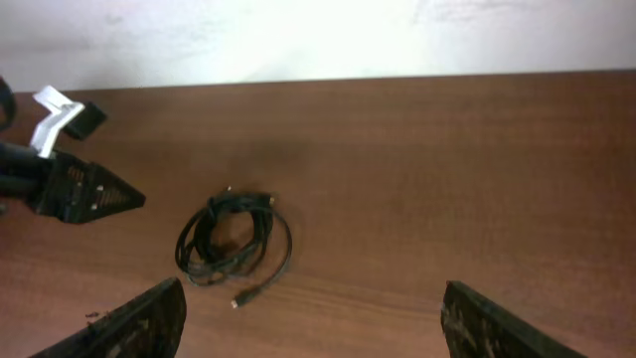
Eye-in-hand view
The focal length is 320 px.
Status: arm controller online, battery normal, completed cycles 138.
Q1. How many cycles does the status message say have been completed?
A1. The status message says 138 cycles have been completed.

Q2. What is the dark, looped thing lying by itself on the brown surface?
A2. It looks like a black cable coiled into a loose bundle.

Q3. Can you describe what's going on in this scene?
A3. A brown tabletop fills most of the view, with a coiled black cable lying on its left side and a pale background behind it. A black and silver gripper-like part reaches in from the left edge, and two dark fingers poke in from the bottom.

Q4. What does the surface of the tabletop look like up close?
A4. It is brown and mostly plain, with a wood-like look.

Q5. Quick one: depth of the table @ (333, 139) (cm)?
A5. 57.8 cm.

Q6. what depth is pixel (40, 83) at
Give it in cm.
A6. 82.4 cm.

